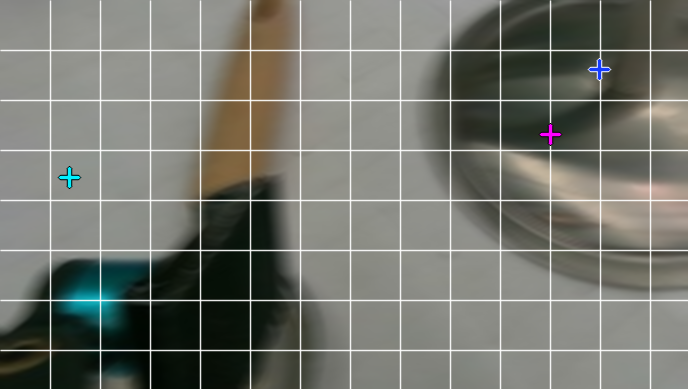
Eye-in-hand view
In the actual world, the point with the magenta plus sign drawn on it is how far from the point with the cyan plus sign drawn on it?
Around 17.7 cm
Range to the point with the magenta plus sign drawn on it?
Around 20.6 cm
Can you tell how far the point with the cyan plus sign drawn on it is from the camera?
Around 23.3 cm
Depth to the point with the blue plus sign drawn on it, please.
Around 21.8 cm
